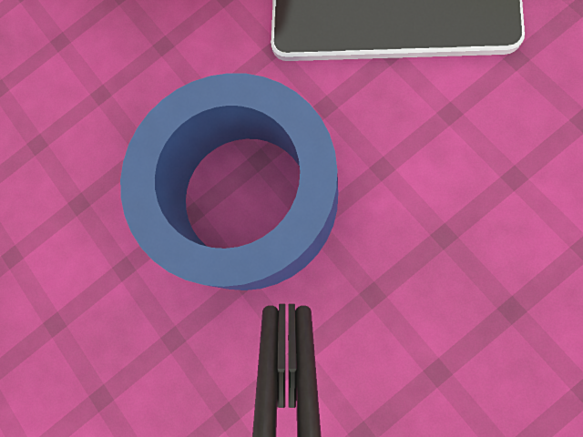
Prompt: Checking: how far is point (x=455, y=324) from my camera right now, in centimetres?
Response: 25.0

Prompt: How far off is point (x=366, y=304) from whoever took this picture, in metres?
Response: 0.257

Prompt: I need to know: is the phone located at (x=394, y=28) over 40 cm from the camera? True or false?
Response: False

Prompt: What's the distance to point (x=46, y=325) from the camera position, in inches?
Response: 10.8

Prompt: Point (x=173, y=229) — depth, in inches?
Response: 9.0

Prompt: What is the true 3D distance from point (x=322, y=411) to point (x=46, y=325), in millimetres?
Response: 174

